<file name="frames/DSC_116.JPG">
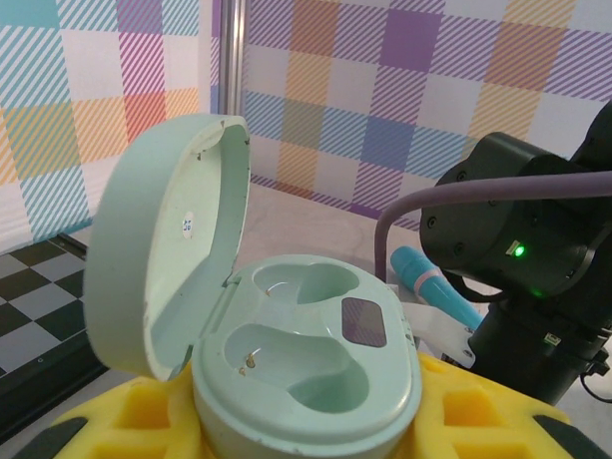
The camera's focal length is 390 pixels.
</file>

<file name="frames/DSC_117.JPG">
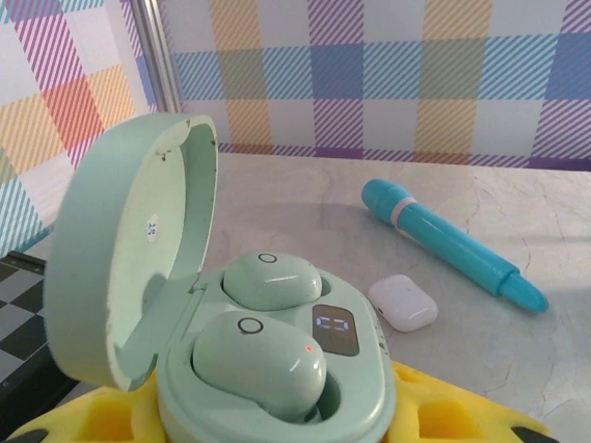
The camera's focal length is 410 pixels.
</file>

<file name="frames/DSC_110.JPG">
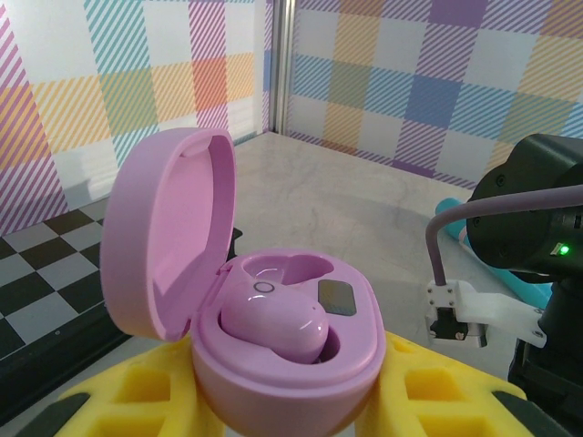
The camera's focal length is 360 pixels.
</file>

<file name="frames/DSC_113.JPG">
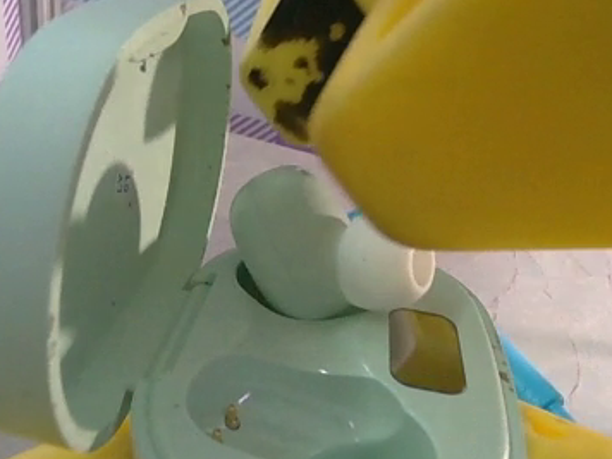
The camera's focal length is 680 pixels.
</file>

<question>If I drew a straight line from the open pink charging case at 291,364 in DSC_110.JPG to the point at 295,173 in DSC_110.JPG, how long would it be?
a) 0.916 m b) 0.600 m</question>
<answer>b) 0.600 m</answer>
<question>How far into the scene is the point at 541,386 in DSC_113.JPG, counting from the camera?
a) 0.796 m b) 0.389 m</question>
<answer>b) 0.389 m</answer>
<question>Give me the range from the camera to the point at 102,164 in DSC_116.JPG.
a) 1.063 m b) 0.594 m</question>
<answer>b) 0.594 m</answer>
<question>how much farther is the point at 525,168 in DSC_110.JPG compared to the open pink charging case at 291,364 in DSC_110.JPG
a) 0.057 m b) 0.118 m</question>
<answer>b) 0.118 m</answer>
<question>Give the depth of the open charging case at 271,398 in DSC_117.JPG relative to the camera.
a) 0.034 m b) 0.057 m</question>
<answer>b) 0.057 m</answer>
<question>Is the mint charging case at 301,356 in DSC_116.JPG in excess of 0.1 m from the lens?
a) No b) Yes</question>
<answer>a) No</answer>
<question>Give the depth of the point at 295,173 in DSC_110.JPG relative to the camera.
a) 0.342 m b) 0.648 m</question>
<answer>b) 0.648 m</answer>
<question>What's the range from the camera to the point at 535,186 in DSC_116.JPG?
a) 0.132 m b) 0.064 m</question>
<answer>a) 0.132 m</answer>
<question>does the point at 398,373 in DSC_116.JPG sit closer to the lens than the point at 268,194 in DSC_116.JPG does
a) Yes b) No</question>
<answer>a) Yes</answer>
